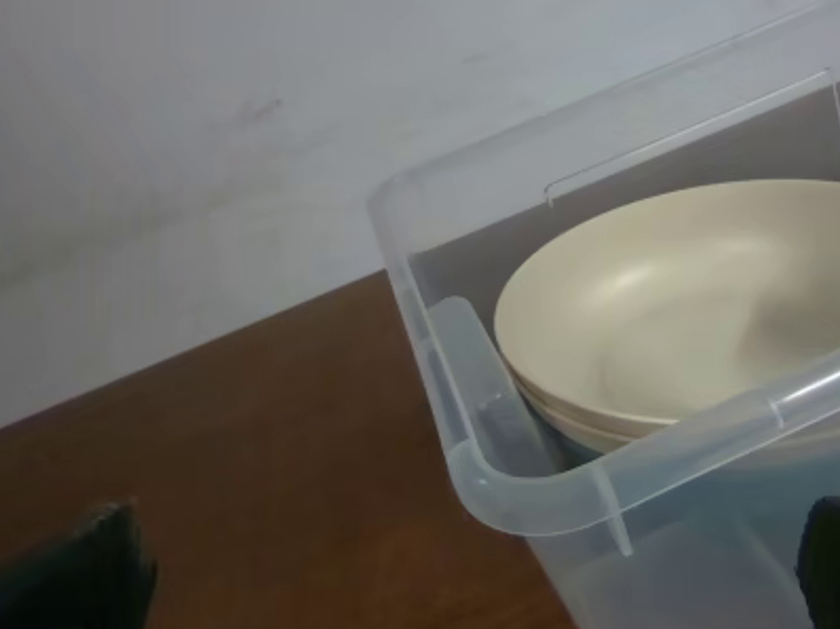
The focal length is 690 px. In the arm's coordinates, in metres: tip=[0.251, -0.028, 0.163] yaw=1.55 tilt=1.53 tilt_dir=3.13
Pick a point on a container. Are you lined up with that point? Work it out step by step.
Container: pixel (659, 526)
Where the gripper would land if it went straight down: below the image
Error right in the image ≈ 0.024 m
Error up in the image ≈ 0.074 m
Image right, in the arm's axes = (cos(yaw), sin(yaw)) = (cos(1.55), sin(1.55)) = (0.021, 1.000)
Image up, in the arm's axes = (-sin(yaw), cos(yaw)) = (-1.000, 0.021)
Move = error right * image right + error up * image up = 0.024 * (0.021, 1.000) + 0.074 * (-1.000, 0.021) = (-0.073, 0.026) m
Goal = tip + move = (0.251, -0.028) + (-0.073, 0.026) = (0.178, -0.002) m
Distance to move = sqrt((-0.073)^2 + 0.026^2) = 0.077 m
Lined up (within 0.02 m)? 0.077 >= 0.02, so no
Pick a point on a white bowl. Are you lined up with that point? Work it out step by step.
White bowl: pixel (720, 281)
Where the gripper would land if it went straight down: below the image
Error right in the image ≈ 0.093 m
Error up in the image ≈ 0.270 m
Image right, in the arm's axes = (cos(yaw), sin(yaw)) = (cos(1.55), sin(1.55)) = (0.021, 1.000)
Image up, in the arm's axes = (-sin(yaw), cos(yaw)) = (-1.000, 0.021)
Move = error right * image right + error up * image up = 0.093 * (0.021, 1.000) + 0.270 * (-1.000, 0.021) = (-0.268, 0.099) m
Goal = tip + move = (0.251, -0.028) + (-0.268, 0.099) = (-0.017, 0.071) m
Distance to move = sqrt((-0.268)^2 + 0.099^2) = 0.286 m
Lined up (within 0.02 m)? 0.286 >= 0.02, so no
